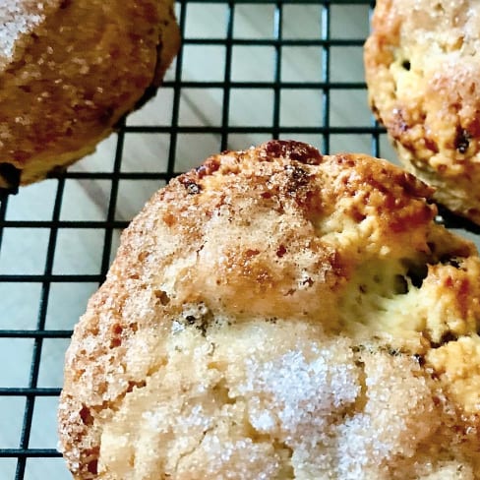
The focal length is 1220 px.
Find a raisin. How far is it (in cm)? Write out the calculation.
Location: (293, 151)
Edge pixels: (264, 146), (321, 157)
Span in the image = √((321 - 264)² + (157 - 146)²) = 58 px
Real span ≈ 1.1 cm
Depth = focal length × real span / span in the image = 1220 × 1.1 / 58 = 23.1 cm
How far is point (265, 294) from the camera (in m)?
0.204
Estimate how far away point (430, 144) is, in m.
0.229
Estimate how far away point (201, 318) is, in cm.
20.5
